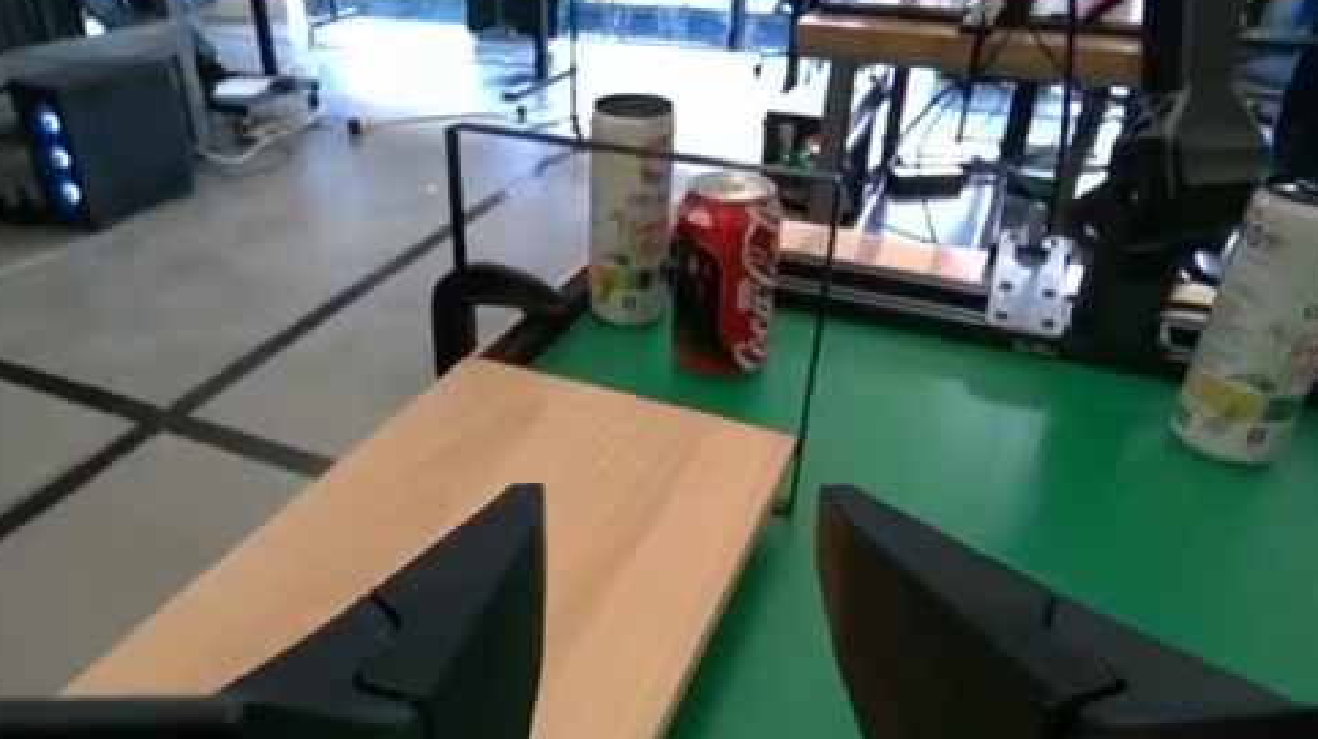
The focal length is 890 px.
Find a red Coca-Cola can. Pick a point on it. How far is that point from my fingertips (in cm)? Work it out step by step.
Where the fingertips would meet: at (683, 526), depth: about 11.0 cm
Red Coca-Cola can: at (729, 214), depth: about 55.7 cm
Ahead = object depth - fingertip depth = 55.7 - 11.0 = 44.7 cm
Right of the fingertips: about 7.1 cm
Down from the fingertips: about -11.8 cm
Straight-line distance = sqrt(ahead^2 + right^2 + down^2) = sqrt(44.7^2 + 7.1^2 + (-11.8)^2) = 46.8 cm
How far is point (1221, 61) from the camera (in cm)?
52.7
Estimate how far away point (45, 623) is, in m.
1.422
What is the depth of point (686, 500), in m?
0.417
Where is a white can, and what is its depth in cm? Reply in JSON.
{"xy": [1311, 238], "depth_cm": 45.2}
